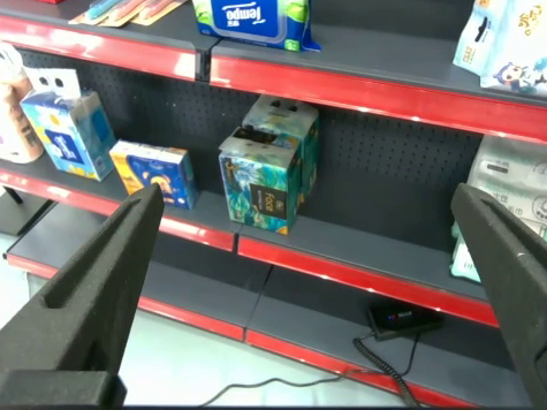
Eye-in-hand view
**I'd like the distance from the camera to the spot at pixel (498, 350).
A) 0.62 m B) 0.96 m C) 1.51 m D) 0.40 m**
B)

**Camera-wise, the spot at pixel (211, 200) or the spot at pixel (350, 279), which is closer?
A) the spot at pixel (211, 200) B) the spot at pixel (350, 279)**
B)

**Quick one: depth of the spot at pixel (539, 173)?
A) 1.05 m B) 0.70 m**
B)

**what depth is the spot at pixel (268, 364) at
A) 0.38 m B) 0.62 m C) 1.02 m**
C)

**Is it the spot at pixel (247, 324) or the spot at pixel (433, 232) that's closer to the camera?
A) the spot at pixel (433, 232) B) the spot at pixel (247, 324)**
A)

